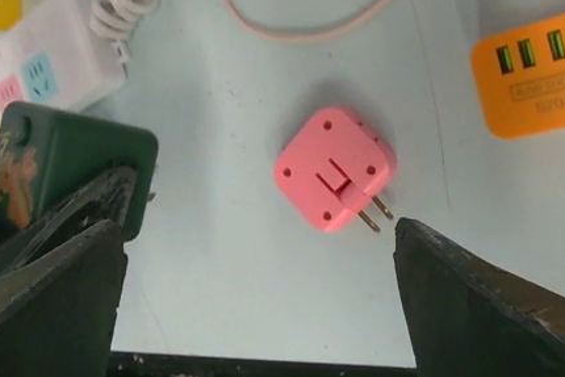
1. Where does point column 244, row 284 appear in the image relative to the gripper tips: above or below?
below
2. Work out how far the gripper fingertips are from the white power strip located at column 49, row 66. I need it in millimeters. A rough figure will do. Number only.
325
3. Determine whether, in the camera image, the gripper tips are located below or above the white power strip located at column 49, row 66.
below
